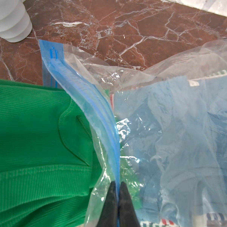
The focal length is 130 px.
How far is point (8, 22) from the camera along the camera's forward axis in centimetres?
33.3

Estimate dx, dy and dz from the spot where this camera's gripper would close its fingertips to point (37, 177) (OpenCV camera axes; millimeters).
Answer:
(-66, -2, 11)

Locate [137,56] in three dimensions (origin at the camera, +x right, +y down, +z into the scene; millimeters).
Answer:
(59, -129, 308)

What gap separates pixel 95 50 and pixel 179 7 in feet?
0.827

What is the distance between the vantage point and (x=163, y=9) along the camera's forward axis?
1.129ft

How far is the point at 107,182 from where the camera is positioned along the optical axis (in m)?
0.166

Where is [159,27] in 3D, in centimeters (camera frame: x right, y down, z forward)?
(12.0, -20.8, 32.7)

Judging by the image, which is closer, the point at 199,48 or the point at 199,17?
the point at 199,48

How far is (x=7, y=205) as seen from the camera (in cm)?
9.3

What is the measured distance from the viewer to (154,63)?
0.295m

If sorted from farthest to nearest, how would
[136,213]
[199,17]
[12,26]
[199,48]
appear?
[12,26] → [199,17] → [199,48] → [136,213]

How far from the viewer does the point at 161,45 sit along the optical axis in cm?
30.7

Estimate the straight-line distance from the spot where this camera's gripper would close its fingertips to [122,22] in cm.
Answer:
38.5

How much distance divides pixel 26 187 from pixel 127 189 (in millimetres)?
79

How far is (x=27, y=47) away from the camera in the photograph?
37.5 cm

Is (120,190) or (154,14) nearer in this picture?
(120,190)

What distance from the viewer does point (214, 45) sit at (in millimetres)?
283

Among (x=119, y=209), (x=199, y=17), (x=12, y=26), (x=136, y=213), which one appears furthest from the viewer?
(x=12, y=26)

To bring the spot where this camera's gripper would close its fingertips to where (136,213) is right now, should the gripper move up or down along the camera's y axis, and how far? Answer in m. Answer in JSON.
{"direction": "down", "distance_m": 0.076}

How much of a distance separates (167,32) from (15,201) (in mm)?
395

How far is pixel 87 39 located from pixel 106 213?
0.374 meters

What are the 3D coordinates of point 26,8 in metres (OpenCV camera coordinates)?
(-0.292, -0.330, 0.439)

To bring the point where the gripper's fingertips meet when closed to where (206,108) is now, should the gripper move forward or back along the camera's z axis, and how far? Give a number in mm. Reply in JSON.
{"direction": "forward", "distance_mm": 110}

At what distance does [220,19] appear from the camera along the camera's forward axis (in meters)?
0.307

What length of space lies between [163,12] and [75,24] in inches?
9.75

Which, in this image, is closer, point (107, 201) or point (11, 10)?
point (107, 201)

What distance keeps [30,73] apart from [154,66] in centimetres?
31.3
